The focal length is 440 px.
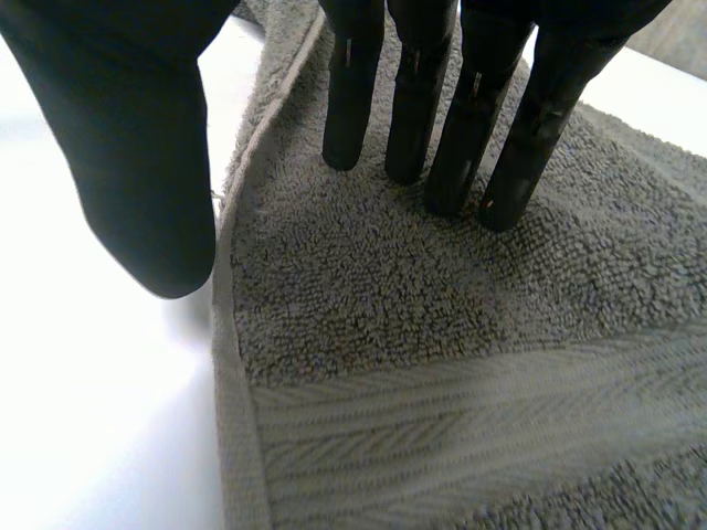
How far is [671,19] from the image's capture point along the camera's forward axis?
22.95 inches

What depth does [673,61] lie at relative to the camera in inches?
23.36
